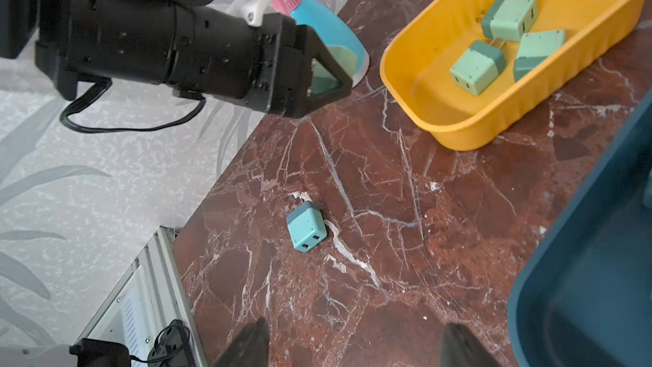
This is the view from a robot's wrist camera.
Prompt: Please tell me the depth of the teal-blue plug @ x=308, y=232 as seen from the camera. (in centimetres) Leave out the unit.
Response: 37.8

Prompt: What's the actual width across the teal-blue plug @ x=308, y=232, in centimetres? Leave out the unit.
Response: 4.6

